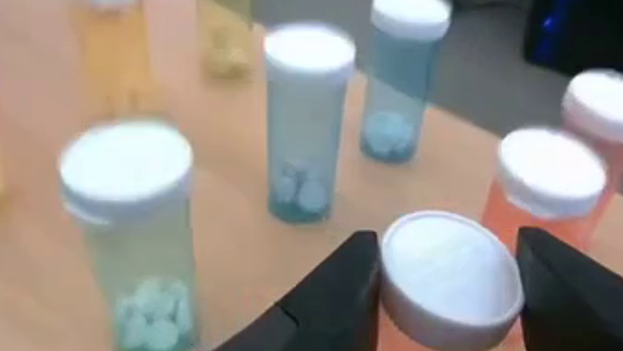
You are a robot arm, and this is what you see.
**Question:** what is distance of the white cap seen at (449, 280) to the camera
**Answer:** 93 millimetres.

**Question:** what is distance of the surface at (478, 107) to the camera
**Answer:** 2053 millimetres.

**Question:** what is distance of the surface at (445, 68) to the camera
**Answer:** 2232 millimetres.

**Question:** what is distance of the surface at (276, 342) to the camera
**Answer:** 66 millimetres.

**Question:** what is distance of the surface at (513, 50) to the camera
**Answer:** 2379 millimetres.

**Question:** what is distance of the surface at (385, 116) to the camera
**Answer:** 222 millimetres.

